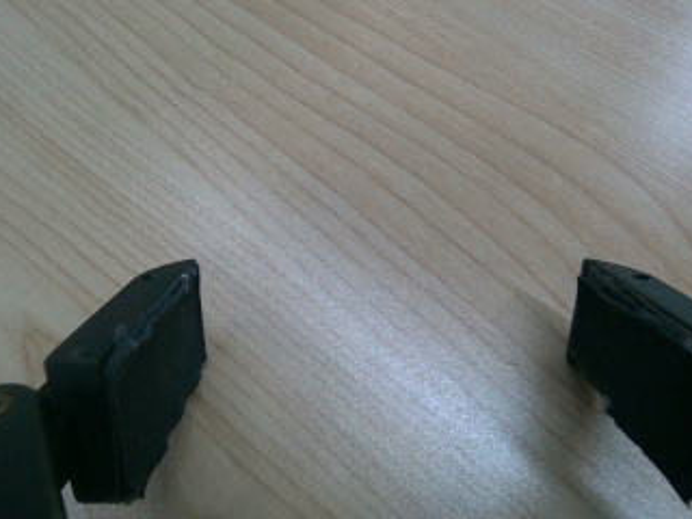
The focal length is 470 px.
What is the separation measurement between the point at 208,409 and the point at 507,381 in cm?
6.4

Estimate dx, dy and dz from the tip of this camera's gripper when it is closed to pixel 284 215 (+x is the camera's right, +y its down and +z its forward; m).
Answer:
(-0.024, -0.018, 0.009)

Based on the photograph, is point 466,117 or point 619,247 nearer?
point 619,247

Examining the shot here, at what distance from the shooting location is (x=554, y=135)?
0.436ft

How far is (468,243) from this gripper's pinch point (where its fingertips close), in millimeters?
24

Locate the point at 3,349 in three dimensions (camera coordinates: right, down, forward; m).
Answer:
(-0.077, 0.020, 0.105)

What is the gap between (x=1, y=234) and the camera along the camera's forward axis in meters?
0.120

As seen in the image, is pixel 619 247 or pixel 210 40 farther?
pixel 210 40

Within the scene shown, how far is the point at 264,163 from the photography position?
0.130m

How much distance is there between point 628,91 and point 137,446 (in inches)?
6.18

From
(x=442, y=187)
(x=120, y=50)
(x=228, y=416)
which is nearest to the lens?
(x=228, y=416)

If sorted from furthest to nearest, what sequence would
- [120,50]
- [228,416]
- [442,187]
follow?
[120,50] → [442,187] → [228,416]

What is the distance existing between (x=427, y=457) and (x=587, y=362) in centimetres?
3.8

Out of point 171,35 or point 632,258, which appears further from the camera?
point 171,35

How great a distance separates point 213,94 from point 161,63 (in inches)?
0.92

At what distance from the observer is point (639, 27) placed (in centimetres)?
15.5

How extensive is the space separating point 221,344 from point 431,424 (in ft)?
0.159

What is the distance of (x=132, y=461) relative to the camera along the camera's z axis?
65mm

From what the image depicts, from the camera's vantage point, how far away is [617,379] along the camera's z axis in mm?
77

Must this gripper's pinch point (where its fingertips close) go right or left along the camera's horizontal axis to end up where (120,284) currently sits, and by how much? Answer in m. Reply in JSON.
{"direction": "left", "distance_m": 0.063}

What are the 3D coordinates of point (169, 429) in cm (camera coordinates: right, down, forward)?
(-2.9, 2.8, 7.6)

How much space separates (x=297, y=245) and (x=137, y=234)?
0.135 feet

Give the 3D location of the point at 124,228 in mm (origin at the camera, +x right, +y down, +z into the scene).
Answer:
(-57, -8, 120)

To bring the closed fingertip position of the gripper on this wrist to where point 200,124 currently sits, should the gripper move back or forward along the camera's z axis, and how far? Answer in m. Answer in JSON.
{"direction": "forward", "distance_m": 0.025}

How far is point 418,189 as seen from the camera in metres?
0.125

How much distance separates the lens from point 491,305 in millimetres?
109

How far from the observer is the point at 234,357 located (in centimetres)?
10.4
